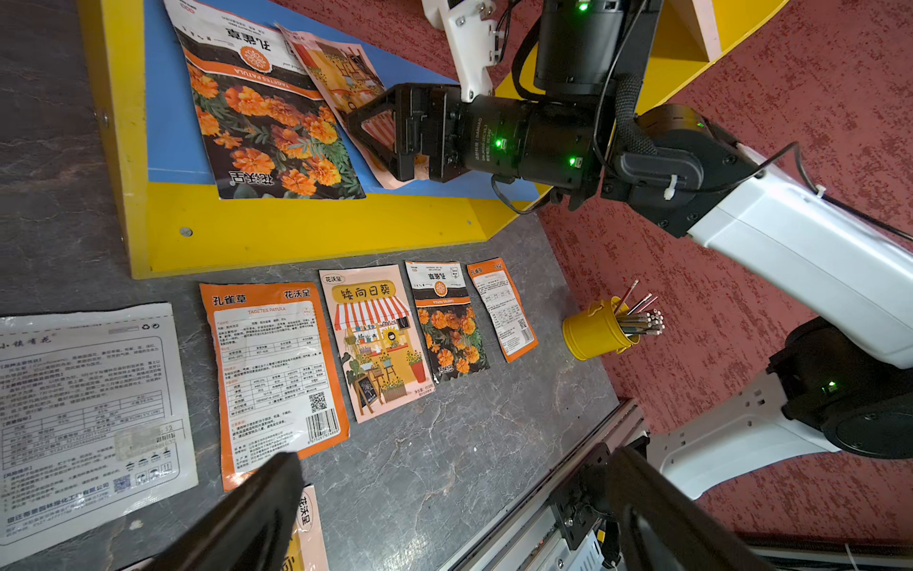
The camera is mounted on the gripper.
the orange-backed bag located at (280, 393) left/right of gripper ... left
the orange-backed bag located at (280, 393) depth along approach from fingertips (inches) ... 6.7
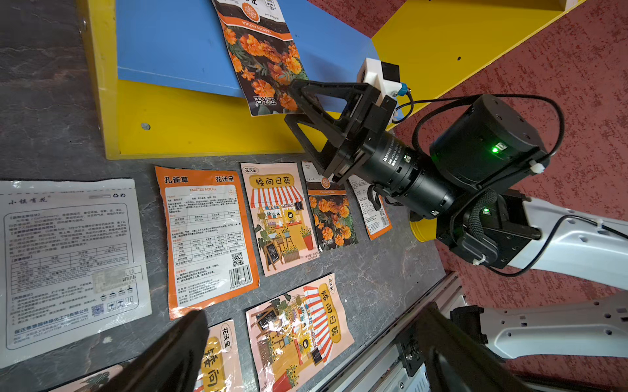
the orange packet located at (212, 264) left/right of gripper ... left
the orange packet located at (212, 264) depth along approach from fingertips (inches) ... 6.1
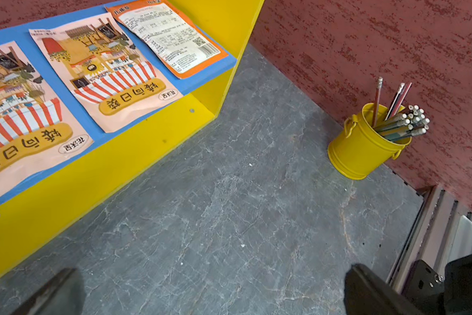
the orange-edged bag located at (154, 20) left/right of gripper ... left
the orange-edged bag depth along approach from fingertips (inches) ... 15.5
